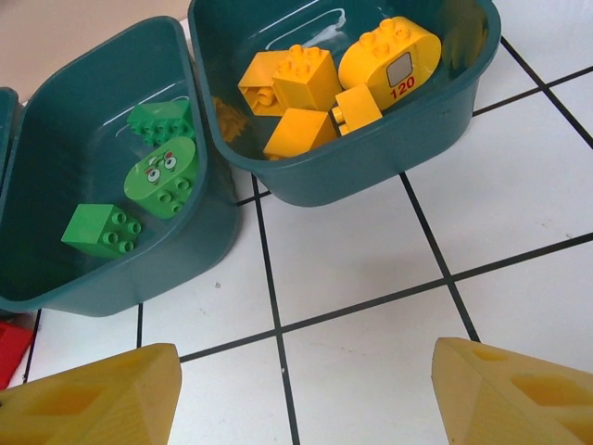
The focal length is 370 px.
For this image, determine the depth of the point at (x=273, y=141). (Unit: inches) 9.4 inches.
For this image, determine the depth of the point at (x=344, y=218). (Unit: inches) 9.2 inches.
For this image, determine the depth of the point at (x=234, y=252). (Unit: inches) 9.9 inches.
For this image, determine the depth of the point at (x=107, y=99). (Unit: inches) 14.1 inches.
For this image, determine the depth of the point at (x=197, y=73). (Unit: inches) 10.6 inches.
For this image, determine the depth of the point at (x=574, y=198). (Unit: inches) 7.6 inches.
